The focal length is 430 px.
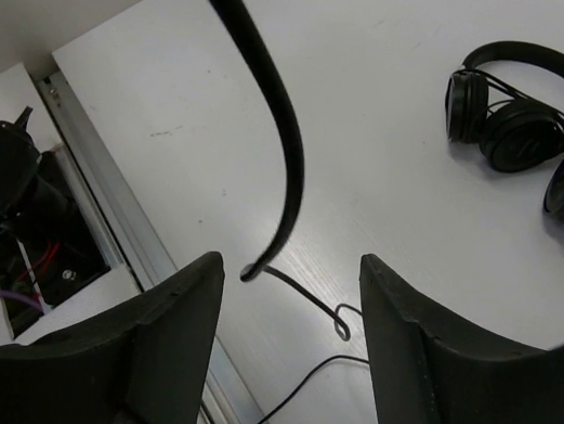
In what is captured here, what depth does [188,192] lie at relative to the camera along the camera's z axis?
47.7cm

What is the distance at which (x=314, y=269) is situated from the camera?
1.330 ft

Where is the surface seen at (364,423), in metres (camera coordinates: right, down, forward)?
(0.066, 0.170, 0.338)

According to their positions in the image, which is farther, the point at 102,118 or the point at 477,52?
the point at 102,118

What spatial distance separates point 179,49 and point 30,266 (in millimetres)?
334

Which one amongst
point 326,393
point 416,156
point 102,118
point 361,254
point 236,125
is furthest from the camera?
point 102,118

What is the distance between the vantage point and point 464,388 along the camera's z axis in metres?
0.048

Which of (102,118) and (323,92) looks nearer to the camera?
(323,92)

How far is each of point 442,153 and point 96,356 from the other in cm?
42.5

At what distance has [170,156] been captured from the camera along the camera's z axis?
0.506m

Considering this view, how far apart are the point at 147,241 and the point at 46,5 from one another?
0.386 metres

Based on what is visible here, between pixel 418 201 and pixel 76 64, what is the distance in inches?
20.32

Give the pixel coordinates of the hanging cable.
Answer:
[276,114]

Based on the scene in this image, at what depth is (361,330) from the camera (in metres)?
0.370

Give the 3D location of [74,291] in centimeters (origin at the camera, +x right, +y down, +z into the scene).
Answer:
(-21.1, 8.0, 44.3)

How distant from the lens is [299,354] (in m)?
0.373

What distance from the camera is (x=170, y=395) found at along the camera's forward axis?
0.094 m

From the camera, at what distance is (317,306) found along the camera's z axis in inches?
15.31
